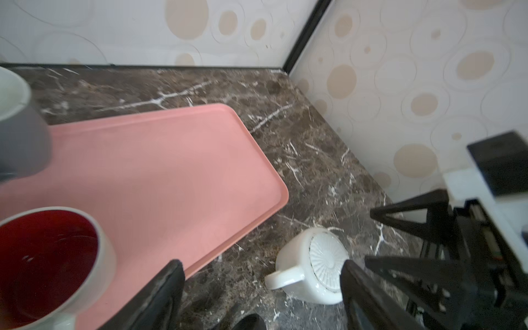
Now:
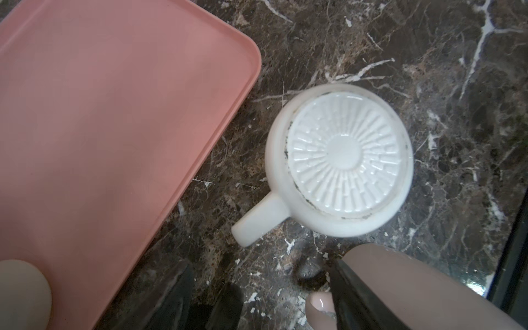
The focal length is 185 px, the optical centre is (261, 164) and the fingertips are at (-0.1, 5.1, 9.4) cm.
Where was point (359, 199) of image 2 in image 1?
[332, 283]
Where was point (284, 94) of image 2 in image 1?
[292, 219]
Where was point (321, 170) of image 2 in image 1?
[320, 263]
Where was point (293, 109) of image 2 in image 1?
[313, 232]
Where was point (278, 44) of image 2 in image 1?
[295, 194]
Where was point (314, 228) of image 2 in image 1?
[311, 292]
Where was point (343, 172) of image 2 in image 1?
[327, 268]
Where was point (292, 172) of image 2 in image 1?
[310, 258]
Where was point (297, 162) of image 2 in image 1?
[312, 255]
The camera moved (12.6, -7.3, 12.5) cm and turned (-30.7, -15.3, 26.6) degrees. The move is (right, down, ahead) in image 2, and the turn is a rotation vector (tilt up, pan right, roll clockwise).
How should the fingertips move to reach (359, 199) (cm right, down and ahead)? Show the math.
In image 1: (332, 283)
Lens distortion: small, but non-square pixels can throw off triangulation
Depth by eye ≈ 10.5 cm
Right of the camera = (x - centre x) × depth / focal length = (359 - 261) × 10.5 / 185 = 5.6 cm
Down from the camera = (y - centre y) × depth / focal length = (199 - 164) × 10.5 / 185 = 2.0 cm
Offset = (right, down, depth) - fingertips = (5.6, 2.0, 10.5) - (-0.1, 5.1, 9.4) = (5.7, -3.1, 1.1) cm
Would the fingertips close on that exact spot? no
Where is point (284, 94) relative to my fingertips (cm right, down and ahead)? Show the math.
In image 1: (292, 219)
Lens distortion: small
Corrected for the turn = (292, 219) rotated by (30.7, 15.3, -26.6) degrees = (346, 86)
Parallax in x = 346 - 284 = 62 px
Pixels from centre = 346 - 261 = 85 px
Depth = (focal length × move right - pixels from centre × move ahead) / parallax = (185 × 12.6 - 85 × 12.5) / 62 = (2331 - 1062.5) / 62 = 1268.5 / 62 = 20.5 cm
Right of the camera ≈ 2.5 cm
Down from the camera ≈ -7.3 cm
Offset = (right, down, depth) - fingertips = (2.5, -7.3, 20.5) - (-0.1, 5.1, 9.4) = (2.6, -12.4, 11.1) cm
Would the fingertips close on that exact spot? no
